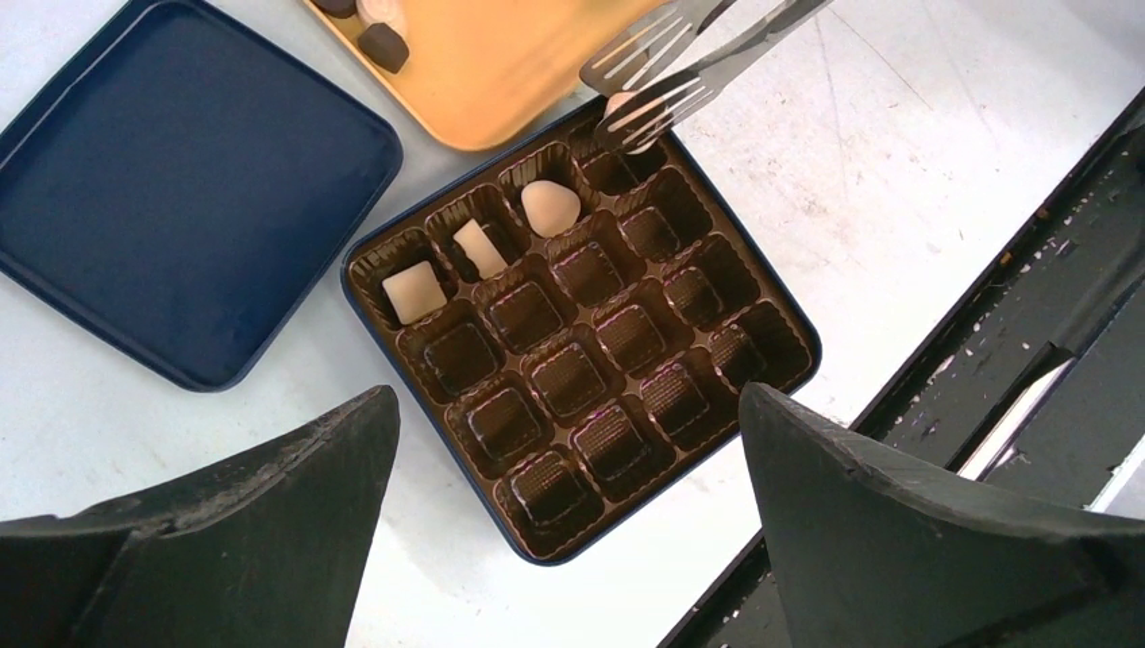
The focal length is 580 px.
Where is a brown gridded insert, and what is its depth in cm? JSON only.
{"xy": [586, 357], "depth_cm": 32.4}
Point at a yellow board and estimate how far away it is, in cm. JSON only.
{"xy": [498, 50], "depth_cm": 36.0}
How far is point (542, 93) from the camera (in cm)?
35.8
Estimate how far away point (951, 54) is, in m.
0.390
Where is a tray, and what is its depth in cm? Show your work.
Position in the image: (200, 168)
Endpoints: (77, 323), (274, 48)
Apparent span = √((274 - 77)² + (323 - 48)²) = 338 px
Real span ≈ 19.3 cm
Distance from the camera = focal length × real span / apparent span = 580 × 19.3 / 338 = 33.1 cm
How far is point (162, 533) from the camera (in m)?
0.064
